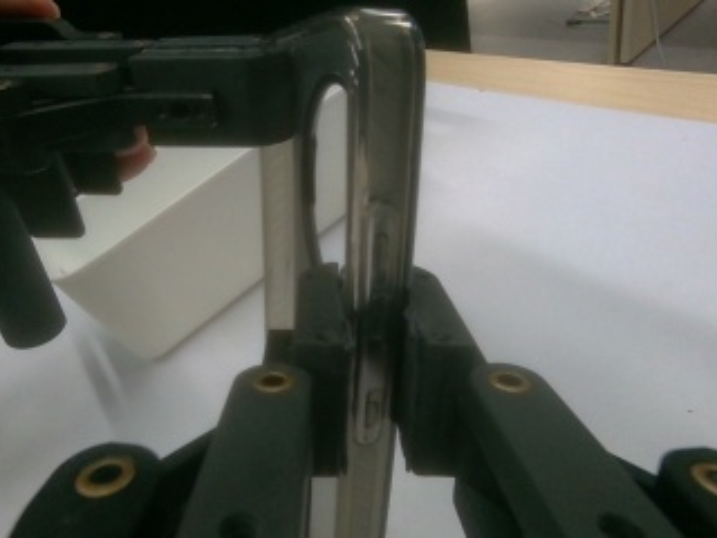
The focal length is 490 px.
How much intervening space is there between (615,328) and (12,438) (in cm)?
38.2

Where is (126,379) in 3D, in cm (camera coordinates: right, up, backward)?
(-16.0, -7.7, -32.2)

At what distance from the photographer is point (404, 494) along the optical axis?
0.735 feet

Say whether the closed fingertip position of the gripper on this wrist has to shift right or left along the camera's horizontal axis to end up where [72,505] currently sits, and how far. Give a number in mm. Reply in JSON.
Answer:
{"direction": "left", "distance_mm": 29}

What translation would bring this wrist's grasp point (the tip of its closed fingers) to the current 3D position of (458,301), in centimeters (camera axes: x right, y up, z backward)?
(5.9, -1.3, -18.1)

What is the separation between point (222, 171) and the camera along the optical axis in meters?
0.29

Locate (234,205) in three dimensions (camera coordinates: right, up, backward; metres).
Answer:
(-0.080, 0.041, -0.307)

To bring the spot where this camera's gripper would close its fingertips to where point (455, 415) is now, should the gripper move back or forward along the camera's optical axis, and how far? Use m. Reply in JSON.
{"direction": "back", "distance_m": 0.035}

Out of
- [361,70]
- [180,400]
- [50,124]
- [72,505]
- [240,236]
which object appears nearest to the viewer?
[72,505]

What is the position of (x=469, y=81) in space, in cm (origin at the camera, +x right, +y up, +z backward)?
(11.5, 19.6, -52.0)

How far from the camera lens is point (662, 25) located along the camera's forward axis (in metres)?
1.71

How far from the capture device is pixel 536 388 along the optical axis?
6.9 centimetres

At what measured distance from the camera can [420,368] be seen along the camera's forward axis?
78 mm

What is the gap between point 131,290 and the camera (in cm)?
28.6

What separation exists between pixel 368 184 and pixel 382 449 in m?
0.05

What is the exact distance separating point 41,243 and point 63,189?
220mm

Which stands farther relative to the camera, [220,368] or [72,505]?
[220,368]

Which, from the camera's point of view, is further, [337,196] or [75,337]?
[75,337]

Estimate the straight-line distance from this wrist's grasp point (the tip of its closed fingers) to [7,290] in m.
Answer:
0.14

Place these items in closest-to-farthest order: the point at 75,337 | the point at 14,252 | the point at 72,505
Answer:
the point at 72,505, the point at 14,252, the point at 75,337

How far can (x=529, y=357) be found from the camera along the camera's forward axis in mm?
256

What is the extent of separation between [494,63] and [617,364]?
1.303 ft

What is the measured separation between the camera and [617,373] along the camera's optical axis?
23.8 centimetres

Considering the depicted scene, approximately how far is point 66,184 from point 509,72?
1.565 feet

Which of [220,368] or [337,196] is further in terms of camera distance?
[337,196]

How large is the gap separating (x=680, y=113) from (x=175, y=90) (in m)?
0.40

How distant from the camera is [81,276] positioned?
264mm
